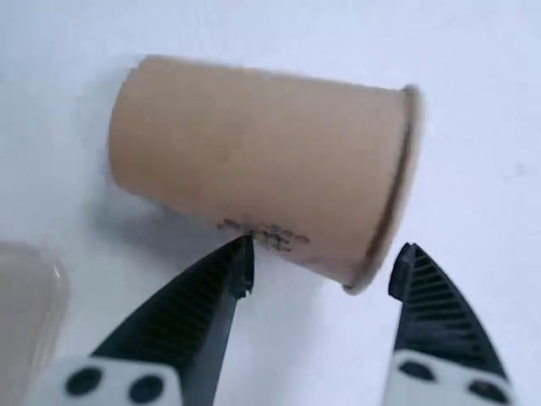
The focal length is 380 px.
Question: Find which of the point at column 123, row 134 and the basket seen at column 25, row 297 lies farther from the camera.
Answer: The basket seen at column 25, row 297 is further.

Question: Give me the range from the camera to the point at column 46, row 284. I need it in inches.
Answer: It's roughly 6.2 inches from the lens.

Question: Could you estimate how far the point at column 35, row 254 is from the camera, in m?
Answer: Estimated at 0.160 meters.

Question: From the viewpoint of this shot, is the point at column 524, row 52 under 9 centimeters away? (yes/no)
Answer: no

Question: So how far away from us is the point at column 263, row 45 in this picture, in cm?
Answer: About 18.6 centimeters.

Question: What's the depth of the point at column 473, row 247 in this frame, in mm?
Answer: Close to 182 millimeters.

